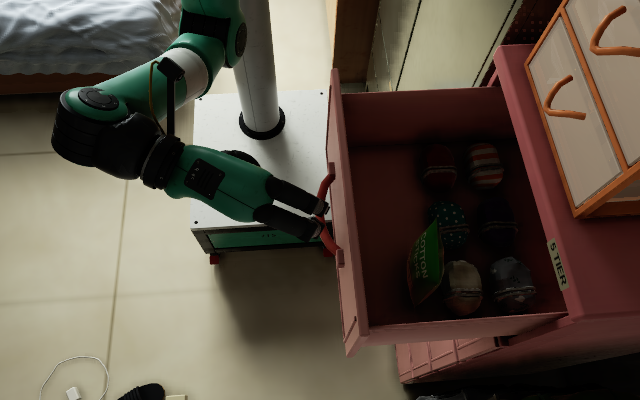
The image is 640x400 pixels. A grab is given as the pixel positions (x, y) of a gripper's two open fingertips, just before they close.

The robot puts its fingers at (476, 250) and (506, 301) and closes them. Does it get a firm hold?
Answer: No

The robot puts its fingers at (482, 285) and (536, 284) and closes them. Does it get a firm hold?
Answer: Yes

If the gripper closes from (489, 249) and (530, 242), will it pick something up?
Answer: No

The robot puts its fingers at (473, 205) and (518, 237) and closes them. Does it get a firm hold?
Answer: Yes

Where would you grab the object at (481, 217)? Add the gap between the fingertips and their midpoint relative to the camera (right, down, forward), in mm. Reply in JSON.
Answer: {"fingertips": [[470, 227], [517, 220]], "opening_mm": 83, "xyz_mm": [289, 40, 782]}

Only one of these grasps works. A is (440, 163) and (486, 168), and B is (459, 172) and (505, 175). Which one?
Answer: B

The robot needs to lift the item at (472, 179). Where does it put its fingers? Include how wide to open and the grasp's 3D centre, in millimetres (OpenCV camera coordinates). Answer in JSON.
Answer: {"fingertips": [[456, 165], [507, 172]], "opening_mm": 89, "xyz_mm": [284, -54, 825]}

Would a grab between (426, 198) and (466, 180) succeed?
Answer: No

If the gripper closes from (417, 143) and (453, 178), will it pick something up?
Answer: No

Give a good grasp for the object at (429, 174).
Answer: [[413, 171], [457, 170]]

